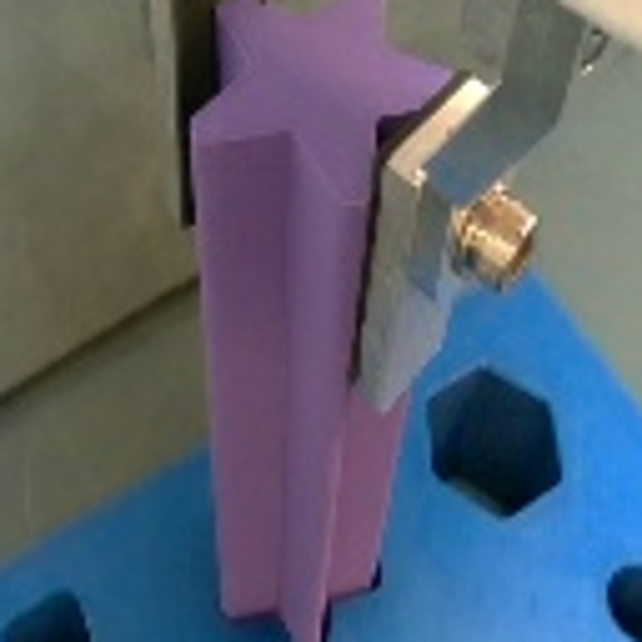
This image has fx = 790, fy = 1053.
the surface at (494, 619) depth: 22 cm
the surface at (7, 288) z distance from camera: 31 cm
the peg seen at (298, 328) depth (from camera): 15 cm
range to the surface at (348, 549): 20 cm
